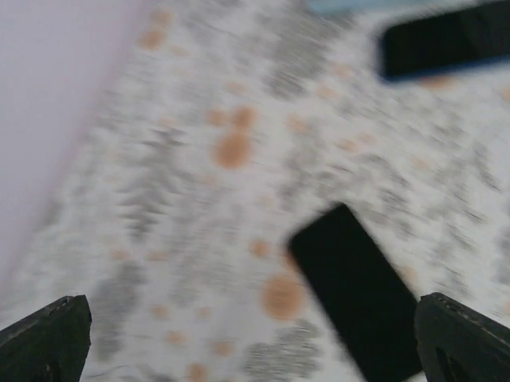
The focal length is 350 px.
Tell me whether the phone at pixel <368, 302> is left or right of the end effector.
Right.
